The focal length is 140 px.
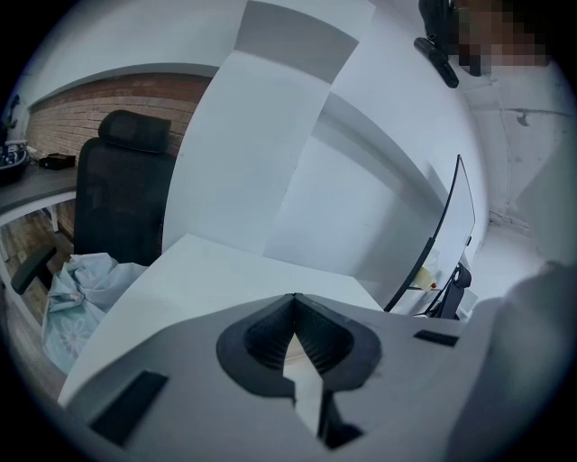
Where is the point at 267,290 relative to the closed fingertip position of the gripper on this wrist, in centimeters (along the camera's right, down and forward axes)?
(-7.0, 11.3, 24.2)

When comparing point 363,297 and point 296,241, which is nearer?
point 363,297

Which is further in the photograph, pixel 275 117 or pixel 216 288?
pixel 275 117

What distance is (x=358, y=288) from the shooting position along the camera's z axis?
1.869 feet

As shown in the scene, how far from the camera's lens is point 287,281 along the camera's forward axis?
425 millimetres

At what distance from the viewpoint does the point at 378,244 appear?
2.802 ft

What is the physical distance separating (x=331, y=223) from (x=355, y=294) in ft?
1.26

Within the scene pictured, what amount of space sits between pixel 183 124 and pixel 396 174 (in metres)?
1.23

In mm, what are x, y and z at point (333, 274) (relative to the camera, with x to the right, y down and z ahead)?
(202, 214, 604)

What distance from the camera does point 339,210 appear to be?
0.72 metres

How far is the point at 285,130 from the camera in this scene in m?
0.40

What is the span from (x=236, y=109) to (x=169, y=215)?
0.44 m

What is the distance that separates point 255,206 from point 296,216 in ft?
0.89

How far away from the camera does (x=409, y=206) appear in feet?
2.67

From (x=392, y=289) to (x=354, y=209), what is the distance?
1016 millimetres

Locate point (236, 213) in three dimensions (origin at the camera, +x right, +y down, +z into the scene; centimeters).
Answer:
(-18.6, -5.5, 45.5)

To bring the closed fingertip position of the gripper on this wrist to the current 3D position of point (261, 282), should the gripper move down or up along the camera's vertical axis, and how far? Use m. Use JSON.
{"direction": "down", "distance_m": 0.100}

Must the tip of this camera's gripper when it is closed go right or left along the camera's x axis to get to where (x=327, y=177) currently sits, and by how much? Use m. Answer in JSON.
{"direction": "right", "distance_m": 0.182}

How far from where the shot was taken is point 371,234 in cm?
81.5

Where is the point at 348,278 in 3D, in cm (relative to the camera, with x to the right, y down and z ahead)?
(29.5, 24.9, 63.5)

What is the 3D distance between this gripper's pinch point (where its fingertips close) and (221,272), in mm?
304

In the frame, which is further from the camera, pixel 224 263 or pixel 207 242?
pixel 207 242

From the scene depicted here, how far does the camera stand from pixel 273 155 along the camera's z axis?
1.369 ft

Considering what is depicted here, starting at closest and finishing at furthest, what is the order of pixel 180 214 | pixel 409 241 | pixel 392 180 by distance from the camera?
pixel 180 214
pixel 392 180
pixel 409 241

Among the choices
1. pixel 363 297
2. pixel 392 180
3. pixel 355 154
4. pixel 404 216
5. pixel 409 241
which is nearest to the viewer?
pixel 363 297

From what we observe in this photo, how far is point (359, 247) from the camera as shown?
0.83 m

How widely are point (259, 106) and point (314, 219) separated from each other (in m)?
0.55
